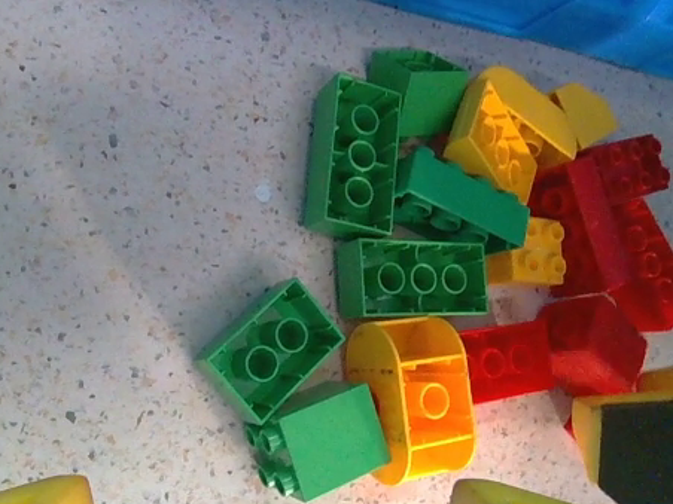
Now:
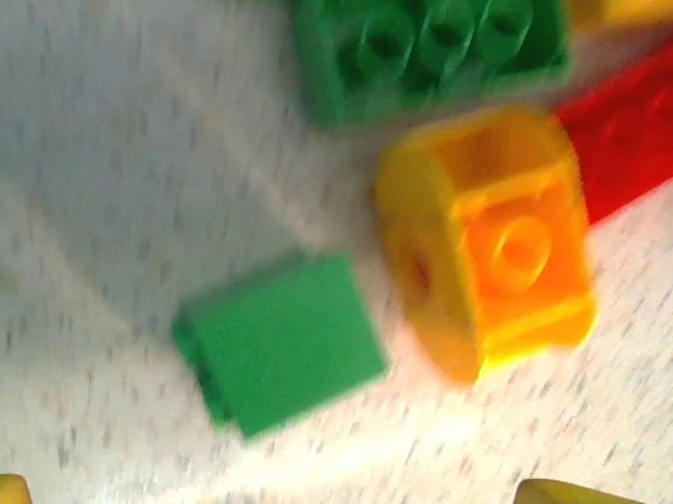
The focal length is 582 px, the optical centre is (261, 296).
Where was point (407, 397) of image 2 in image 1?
[374, 501]
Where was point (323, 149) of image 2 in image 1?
[344, 330]
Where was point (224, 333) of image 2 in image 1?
[296, 426]
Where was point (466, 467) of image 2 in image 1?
out of view
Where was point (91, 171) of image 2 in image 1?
[212, 317]
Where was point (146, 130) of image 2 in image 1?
[248, 299]
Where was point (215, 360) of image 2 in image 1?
[288, 442]
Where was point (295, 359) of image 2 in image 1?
[332, 449]
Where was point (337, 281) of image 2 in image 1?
[360, 406]
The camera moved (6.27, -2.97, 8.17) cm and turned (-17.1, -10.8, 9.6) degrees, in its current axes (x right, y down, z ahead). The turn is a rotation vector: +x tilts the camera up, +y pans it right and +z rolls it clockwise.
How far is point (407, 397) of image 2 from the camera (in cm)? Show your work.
Match in image 1: (374, 501)
Lens distortion: small
With the camera's turn undone = (374, 501) rotated by (17.1, 10.8, -9.6) degrees = (503, 295)
Parallax in y = 295 - 397 = -102 px
Pixels from centre = 295 - 296 = -1 px
Depth = (focal length · move down - pixels from centre · move ahead) / parallax = (582 · (-2.97) - (-1) · 8.17) / (-102) = (-1728.54 - (-8.17)) / (-102) = -1720.37 / (-102) = 16.9 cm
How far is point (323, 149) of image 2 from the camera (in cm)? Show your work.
Match in image 1: (344, 330)
Lens distortion: small
With the camera's turn undone = (344, 330) rotated by (17.1, 10.8, -9.6) degrees = (455, 126)
Parallax in x = 455 - 323 = 132 px
Pixels from centre = 455 - 261 = 194 px
Depth = (focal length · move right - pixels from centre · move ahead) / parallax = (582 · 6.27 - 194 · 8.17) / 132 = (3649.14 - 1584.98) / 132 = 2064.16 / 132 = 15.6 cm
